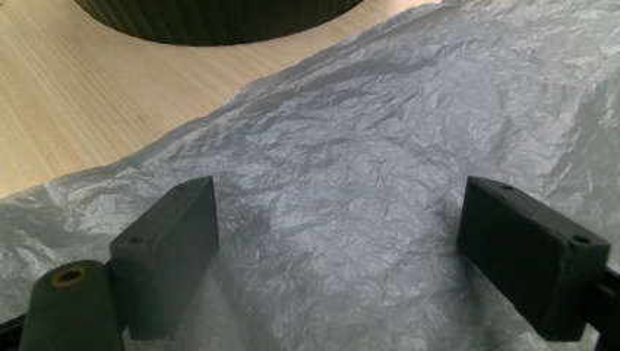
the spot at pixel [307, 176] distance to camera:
13.1 cm
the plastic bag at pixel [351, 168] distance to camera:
13.3 cm
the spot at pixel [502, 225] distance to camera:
8.0 cm
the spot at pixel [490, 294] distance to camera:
9.1 cm
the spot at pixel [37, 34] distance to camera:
16.6 cm
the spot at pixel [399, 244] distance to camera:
11.9 cm
